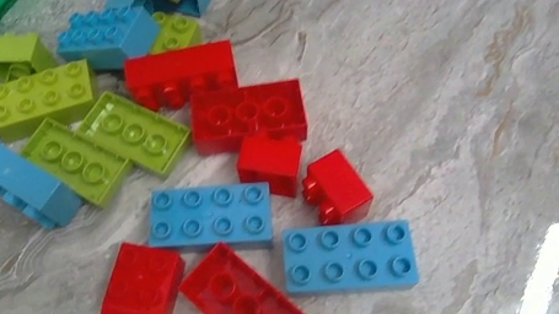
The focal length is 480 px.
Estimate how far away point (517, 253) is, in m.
0.247
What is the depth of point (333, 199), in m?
0.236
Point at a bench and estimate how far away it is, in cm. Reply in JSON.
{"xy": [461, 54], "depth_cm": 30.0}
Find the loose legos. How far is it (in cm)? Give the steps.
Pixel: (274, 163)
Opposite edges: (238, 160), (299, 168)
Size in the image = √((299 - 238)² + (168 - 160)²) = 62 px
Physical size ≈ 3.2 cm
Depth = focal length × physical size / size in the image = 480 × 3.2 / 62 = 24.8 cm
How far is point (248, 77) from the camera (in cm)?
30.8
